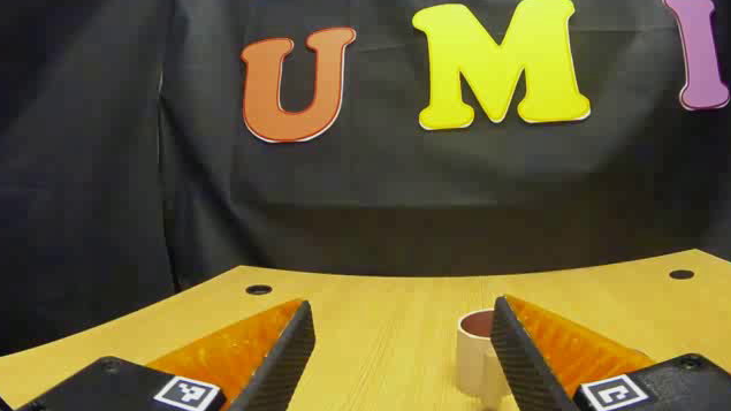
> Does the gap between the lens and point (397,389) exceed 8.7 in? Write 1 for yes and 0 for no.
1
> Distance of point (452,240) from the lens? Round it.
27 in
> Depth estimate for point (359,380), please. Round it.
15 in
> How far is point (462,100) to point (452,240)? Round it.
12 in
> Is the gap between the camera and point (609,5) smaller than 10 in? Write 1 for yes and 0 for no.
0
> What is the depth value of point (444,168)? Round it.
27 in
